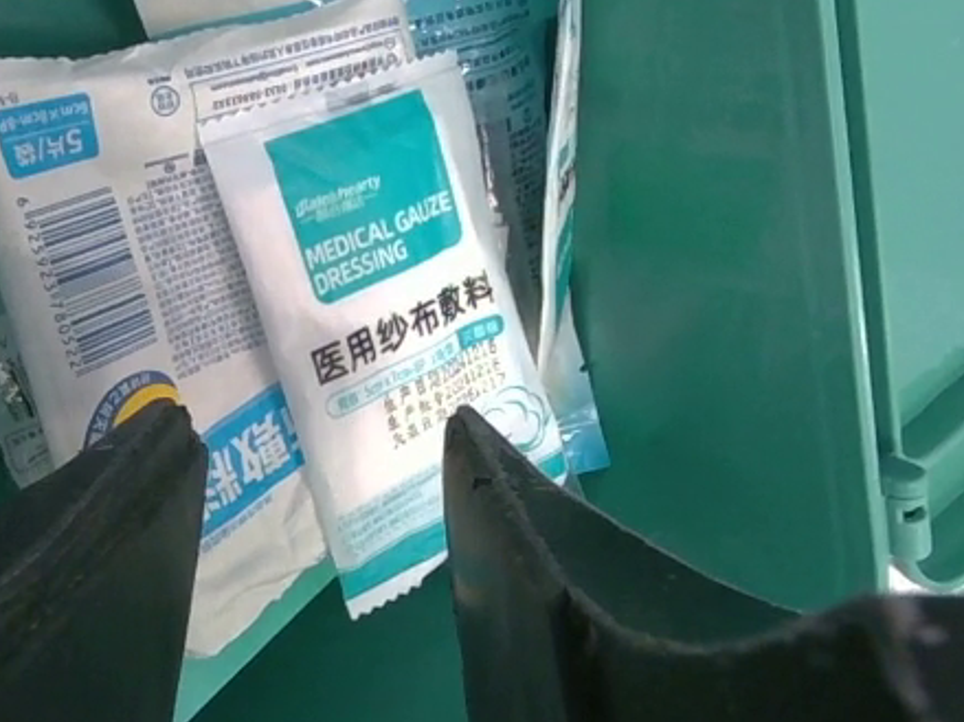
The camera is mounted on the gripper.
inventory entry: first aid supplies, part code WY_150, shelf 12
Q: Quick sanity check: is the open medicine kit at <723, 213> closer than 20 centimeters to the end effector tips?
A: yes
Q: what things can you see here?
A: a green plastic box, several sealed packets including a medical gauze dressing, and two dark gripper fingers.
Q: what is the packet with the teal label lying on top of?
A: it's lying partly on top of a larger white packet with a barcode.
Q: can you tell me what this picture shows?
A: it's a close-up of a green plastic box holding sealed medical dressing packets, with two dark gripper fingers reaching in from the bottom.
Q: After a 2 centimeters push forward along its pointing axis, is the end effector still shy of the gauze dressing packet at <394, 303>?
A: yes
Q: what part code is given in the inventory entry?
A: the part code is WY_150.
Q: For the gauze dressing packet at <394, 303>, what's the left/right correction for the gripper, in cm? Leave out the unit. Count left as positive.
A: -1.3
